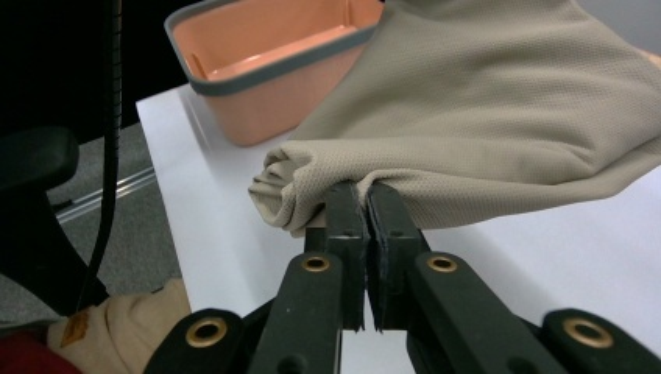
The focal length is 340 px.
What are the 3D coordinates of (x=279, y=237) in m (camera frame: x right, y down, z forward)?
(-0.042, 0.043, 0.293)

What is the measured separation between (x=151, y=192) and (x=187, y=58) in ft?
3.208

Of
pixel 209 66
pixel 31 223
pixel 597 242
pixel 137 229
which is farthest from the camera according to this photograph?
pixel 137 229

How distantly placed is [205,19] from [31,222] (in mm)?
302

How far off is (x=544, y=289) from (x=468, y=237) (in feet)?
0.202

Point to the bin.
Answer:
[267,53]

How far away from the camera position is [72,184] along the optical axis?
4.295 ft

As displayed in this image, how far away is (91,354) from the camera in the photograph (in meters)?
0.339

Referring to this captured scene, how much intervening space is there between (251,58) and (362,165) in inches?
16.74

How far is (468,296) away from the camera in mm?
60

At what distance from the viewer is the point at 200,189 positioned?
1.115 ft

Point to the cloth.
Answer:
[501, 102]

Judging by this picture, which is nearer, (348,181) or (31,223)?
(348,181)

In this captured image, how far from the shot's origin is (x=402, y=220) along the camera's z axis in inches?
3.30

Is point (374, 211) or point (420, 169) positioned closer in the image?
point (374, 211)

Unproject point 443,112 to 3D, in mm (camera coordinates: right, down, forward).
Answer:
(57, -37, 169)

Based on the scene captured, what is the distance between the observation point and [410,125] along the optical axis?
173mm

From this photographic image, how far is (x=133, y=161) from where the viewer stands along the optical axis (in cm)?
135.4

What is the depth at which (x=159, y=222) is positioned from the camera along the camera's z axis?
1153 mm
